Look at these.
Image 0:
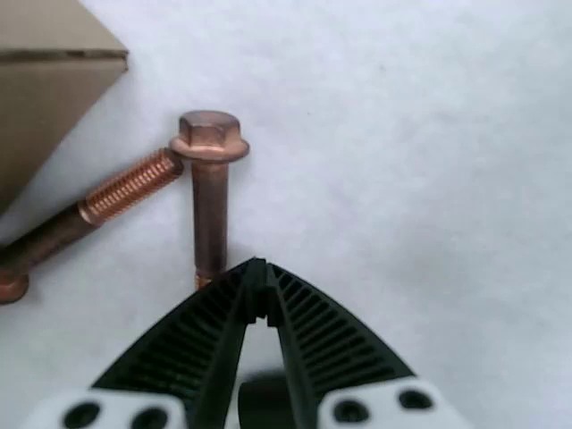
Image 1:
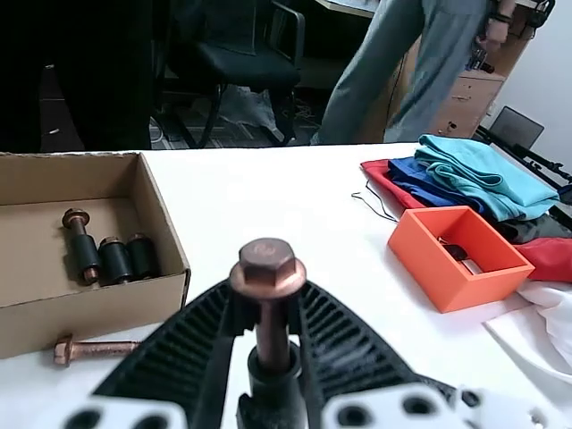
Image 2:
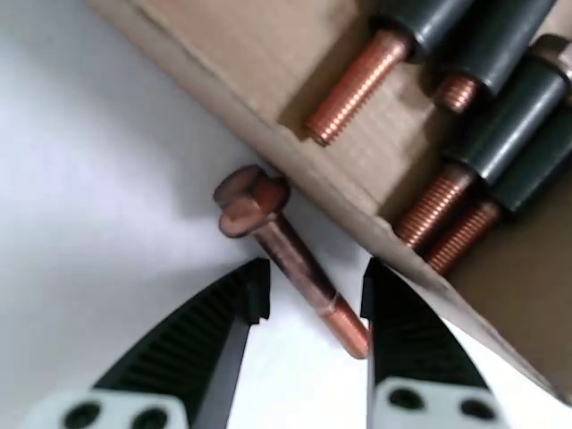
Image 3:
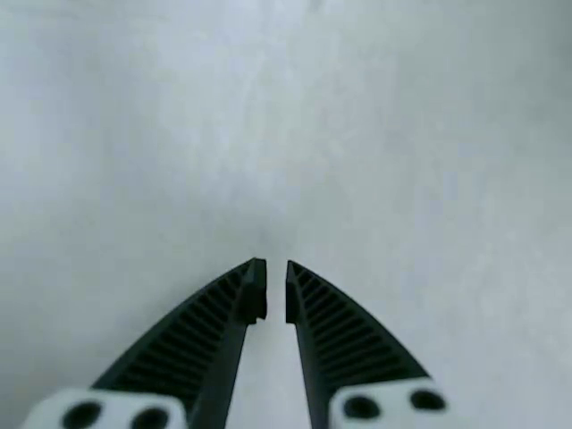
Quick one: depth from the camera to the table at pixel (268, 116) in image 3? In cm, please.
approx. 14.9 cm
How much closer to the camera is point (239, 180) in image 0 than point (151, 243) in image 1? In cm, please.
21.3 cm
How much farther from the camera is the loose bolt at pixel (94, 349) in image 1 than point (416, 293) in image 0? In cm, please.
12.8 cm
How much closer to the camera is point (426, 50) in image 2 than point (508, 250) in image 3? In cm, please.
2.6 cm
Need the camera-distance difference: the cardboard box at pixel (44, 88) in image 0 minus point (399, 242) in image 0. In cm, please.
approx. -5.1 cm
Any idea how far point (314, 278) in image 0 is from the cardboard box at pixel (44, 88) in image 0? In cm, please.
approx. 9.5 cm
